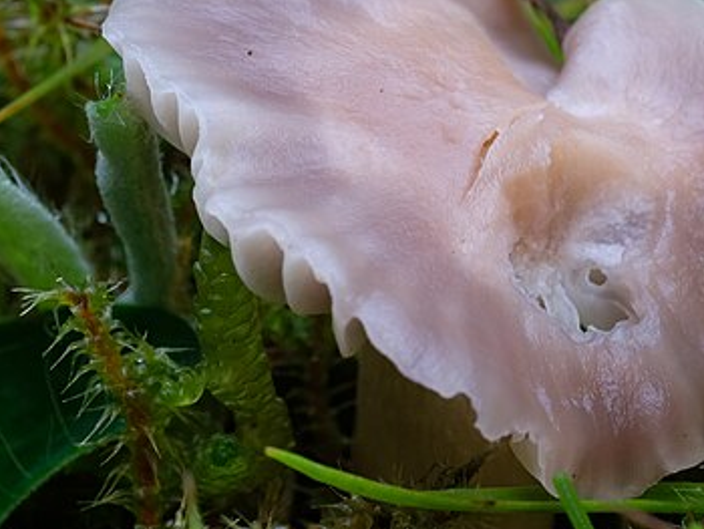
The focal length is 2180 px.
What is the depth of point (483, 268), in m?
0.115
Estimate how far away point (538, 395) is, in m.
0.113
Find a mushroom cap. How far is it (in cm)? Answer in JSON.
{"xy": [491, 175], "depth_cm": 11.8}
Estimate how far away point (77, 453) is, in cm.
12.5
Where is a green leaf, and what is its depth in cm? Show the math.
Position in the image: (135, 198)
Endpoints: (111, 97), (161, 304)
Size in pixels = √((161 − 111)² + (304 − 97)²) = 213 px
True size ≈ 1.2 cm
Depth = focal length × true size / size in pixels = 2180 × 1.2 / 213 = 12.3 cm
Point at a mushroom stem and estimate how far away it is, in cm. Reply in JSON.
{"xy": [439, 447], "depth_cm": 12.6}
